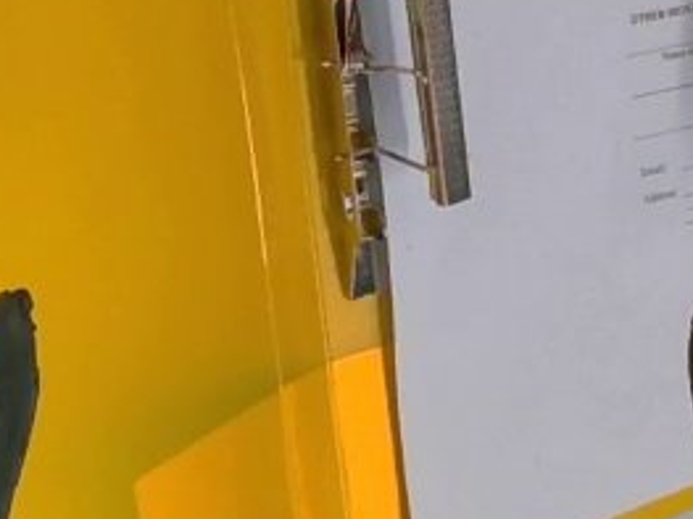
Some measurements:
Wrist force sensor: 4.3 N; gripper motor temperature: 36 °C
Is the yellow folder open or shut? It is open.
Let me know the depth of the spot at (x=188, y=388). 28.6 cm.
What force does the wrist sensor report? The wrist sensor reports a force of 4.3 N.
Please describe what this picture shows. The picture shows a yellow folder with a metal clip mechanism and a white printed sheet of paper, with dark gripper fingers partly visible at the edges.
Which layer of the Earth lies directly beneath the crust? The mantle
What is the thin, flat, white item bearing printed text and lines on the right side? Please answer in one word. Paper
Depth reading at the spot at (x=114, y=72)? 25.6 cm.
